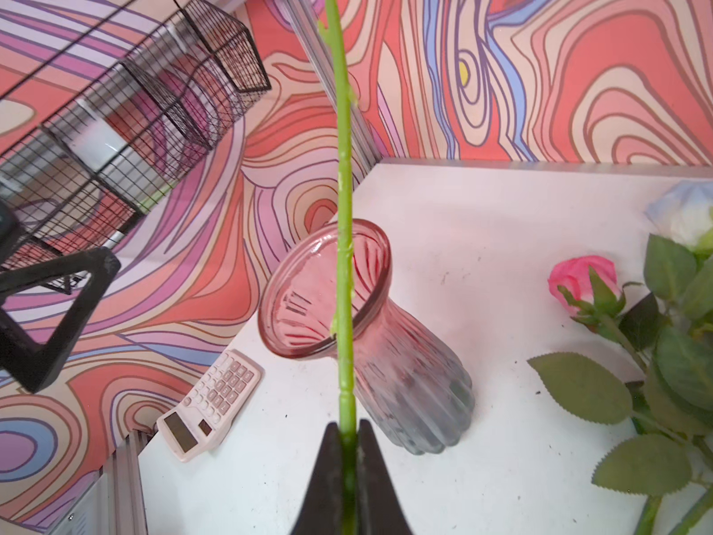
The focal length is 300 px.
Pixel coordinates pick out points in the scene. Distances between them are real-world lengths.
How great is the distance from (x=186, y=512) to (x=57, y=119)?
0.509 meters

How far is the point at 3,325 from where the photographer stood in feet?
0.502

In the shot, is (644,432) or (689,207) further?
(689,207)

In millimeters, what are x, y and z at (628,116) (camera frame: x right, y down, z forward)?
(325, -169, 371)

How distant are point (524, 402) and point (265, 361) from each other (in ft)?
1.201

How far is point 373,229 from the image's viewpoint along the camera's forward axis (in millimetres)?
191

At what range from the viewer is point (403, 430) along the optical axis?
0.252 m

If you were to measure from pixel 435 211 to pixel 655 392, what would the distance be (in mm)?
340

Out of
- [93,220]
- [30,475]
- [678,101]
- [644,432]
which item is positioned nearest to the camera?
[644,432]

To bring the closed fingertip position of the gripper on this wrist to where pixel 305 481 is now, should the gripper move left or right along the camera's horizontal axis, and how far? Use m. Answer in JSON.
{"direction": "left", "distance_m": 0.053}

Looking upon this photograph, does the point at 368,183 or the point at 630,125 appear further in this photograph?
the point at 368,183

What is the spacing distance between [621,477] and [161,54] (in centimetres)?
65.9

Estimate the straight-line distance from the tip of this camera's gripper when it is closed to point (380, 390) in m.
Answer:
0.136

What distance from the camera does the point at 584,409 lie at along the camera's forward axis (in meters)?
0.240

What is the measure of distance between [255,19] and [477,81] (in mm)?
389

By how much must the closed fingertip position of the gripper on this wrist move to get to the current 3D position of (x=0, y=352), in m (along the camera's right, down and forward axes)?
(-0.185, -0.008, 0.057)

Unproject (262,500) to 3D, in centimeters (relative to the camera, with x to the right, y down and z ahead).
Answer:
(-11.1, 25.7, 34.8)

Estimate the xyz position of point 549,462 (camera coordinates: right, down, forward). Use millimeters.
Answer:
(160, 151, 255)

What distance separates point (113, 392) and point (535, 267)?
691 mm

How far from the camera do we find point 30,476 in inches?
18.29

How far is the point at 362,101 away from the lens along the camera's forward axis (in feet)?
2.096

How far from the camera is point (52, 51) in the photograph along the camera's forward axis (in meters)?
0.371

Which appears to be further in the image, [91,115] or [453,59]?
[453,59]

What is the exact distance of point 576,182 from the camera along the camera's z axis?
0.407 meters

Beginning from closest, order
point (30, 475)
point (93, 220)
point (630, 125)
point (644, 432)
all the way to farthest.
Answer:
point (644, 432) < point (630, 125) < point (93, 220) < point (30, 475)

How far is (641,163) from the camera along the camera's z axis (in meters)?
0.395

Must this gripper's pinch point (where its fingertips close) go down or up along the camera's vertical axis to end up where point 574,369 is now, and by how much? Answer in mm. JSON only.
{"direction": "down", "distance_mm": 27}
